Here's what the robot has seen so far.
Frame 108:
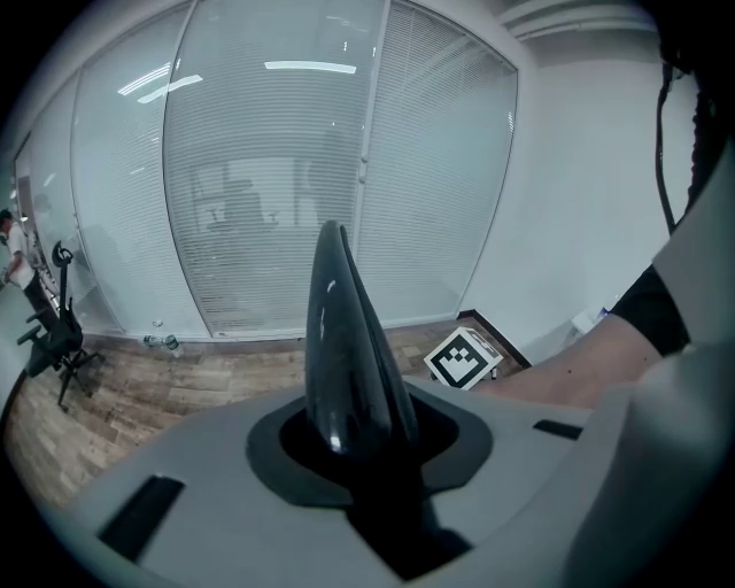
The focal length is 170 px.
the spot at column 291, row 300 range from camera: 1.145 m
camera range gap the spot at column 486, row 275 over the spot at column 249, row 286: 0.487 m
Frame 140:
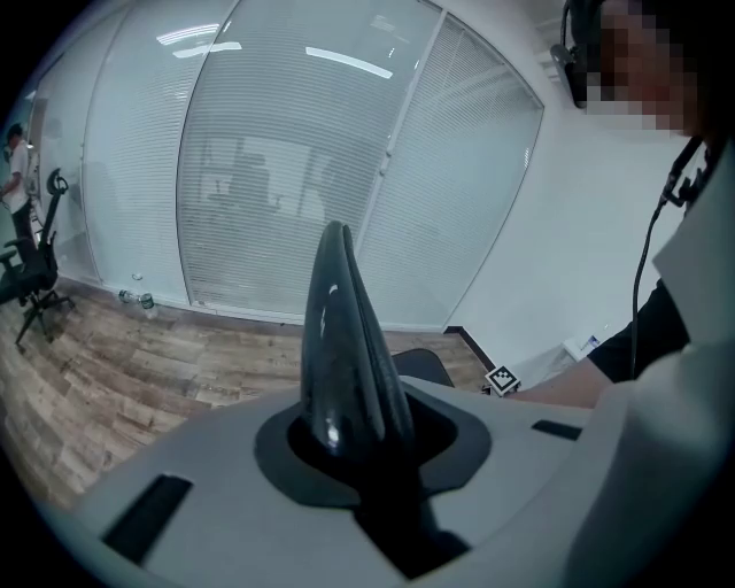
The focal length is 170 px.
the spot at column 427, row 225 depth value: 1.079 m
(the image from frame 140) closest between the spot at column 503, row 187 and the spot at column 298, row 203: The spot at column 298, row 203
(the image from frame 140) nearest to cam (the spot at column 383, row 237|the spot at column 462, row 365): The spot at column 383, row 237
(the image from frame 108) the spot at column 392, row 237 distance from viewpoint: 1.089 m
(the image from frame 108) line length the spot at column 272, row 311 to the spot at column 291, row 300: 0.172 m
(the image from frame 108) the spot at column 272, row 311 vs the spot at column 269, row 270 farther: The spot at column 272, row 311
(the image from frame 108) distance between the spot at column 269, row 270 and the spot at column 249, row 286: 0.185 m
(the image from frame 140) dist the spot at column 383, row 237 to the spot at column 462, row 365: 1.335 m
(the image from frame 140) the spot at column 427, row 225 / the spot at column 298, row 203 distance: 0.811 m
